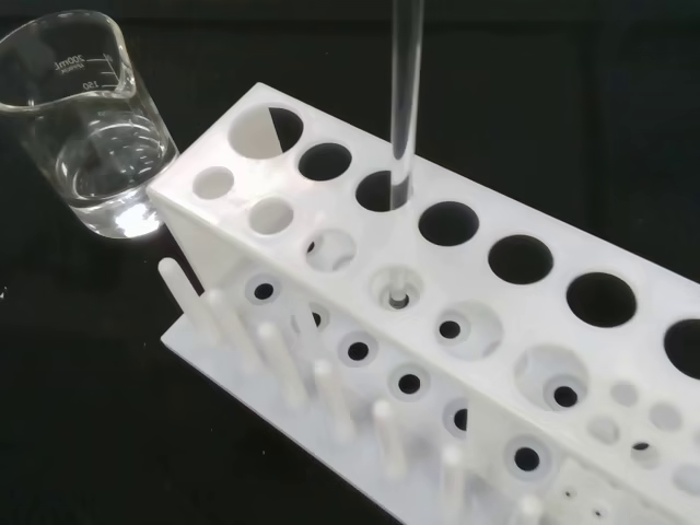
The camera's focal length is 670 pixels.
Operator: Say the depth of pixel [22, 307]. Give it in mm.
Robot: 348 millimeters.
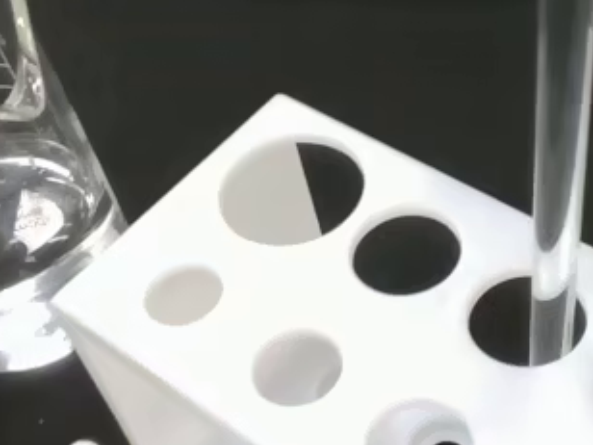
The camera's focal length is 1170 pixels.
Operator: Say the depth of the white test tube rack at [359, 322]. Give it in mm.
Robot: 221 millimeters.
